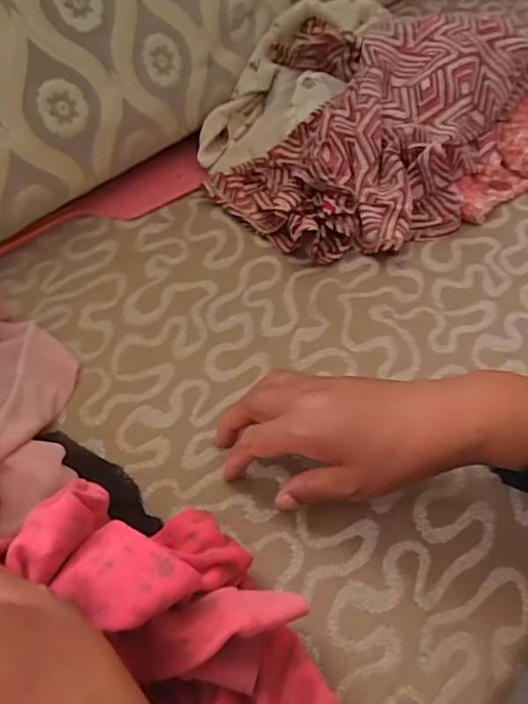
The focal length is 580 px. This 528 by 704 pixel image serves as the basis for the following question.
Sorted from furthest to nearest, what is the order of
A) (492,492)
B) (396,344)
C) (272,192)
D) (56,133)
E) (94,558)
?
(272,192) → (56,133) → (396,344) → (492,492) → (94,558)

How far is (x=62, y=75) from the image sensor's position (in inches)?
20.08

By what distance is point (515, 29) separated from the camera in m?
0.613

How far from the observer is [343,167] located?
0.556 meters

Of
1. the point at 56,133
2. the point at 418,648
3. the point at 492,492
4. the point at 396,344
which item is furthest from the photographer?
the point at 56,133

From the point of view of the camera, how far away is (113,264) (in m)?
0.534

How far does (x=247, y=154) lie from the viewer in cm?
62.5

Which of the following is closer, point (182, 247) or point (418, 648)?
point (418, 648)

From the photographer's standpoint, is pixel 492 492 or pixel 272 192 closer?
pixel 492 492

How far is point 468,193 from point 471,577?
37.9cm

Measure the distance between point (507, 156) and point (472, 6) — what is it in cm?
36.4

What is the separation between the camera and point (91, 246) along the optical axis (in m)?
0.550

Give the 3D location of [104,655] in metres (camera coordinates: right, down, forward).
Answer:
(-0.064, 0.123, 0.227)

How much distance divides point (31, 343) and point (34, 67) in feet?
0.742

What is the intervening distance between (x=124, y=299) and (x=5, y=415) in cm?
15.6

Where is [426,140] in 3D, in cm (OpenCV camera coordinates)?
(15.4, -19.5, 55.0)

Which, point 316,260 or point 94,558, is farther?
point 316,260

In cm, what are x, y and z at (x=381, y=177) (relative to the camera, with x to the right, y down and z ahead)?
(11.3, -16.1, 55.3)

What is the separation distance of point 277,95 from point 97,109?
204 mm

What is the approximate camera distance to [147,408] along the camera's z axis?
0.437 meters

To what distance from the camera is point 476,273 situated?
0.518 metres

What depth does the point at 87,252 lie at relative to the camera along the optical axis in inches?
21.55

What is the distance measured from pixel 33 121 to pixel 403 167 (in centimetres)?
32.3
